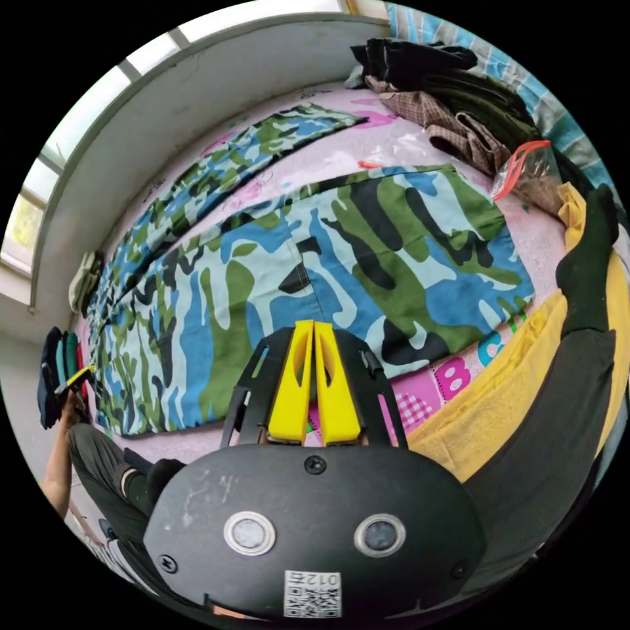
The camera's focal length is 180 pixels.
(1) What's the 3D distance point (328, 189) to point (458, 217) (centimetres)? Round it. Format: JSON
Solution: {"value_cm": 20}
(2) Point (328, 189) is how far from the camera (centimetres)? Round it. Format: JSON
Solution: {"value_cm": 24}
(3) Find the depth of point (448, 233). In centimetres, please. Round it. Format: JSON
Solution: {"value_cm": 19}
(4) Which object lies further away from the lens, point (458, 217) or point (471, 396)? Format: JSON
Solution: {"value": "point (458, 217)"}
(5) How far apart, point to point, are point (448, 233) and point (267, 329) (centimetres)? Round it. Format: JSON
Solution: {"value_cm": 27}
